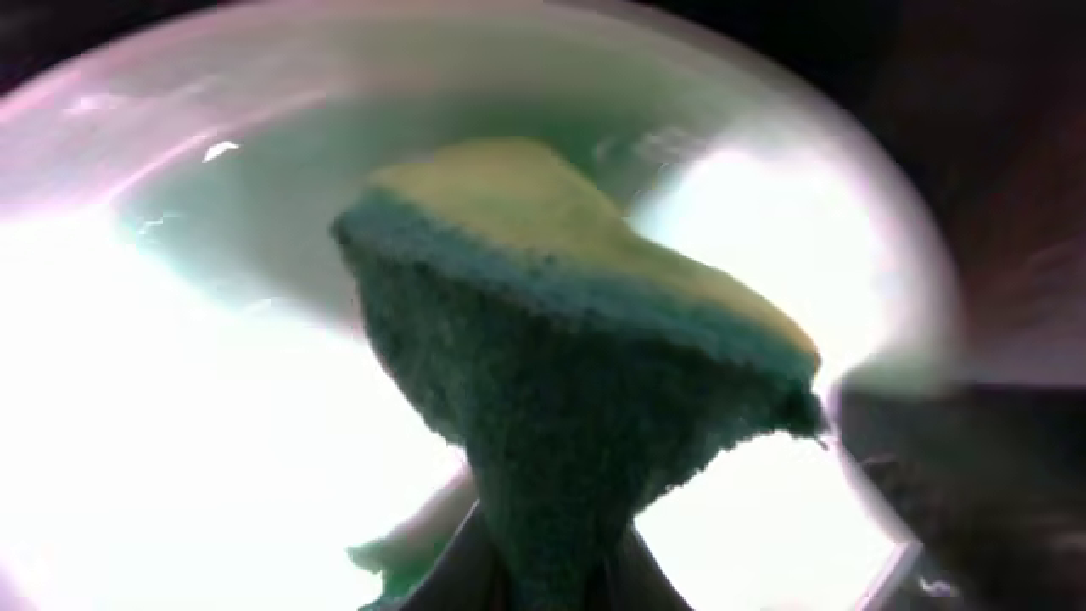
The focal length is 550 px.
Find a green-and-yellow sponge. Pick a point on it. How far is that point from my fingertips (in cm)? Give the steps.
Where the fingertips would meet: at (542, 501), depth ~ 9.5 cm
Green-and-yellow sponge: at (577, 355), depth ~ 7.3 cm
Ahead = object depth - fingertip depth = 7.3 - 9.5 = -2.2 cm
Right of the fingertips ~ 0.5 cm
Down from the fingertips ~ -2.7 cm
Straight-line distance = sqrt(ahead**2 + right**2 + down**2) = sqrt((-2.2)**2 + 0.5**2 + (-2.7)**2) = 3.5 cm
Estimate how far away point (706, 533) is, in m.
0.129
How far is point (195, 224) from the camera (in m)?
0.087
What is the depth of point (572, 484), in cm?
7.2
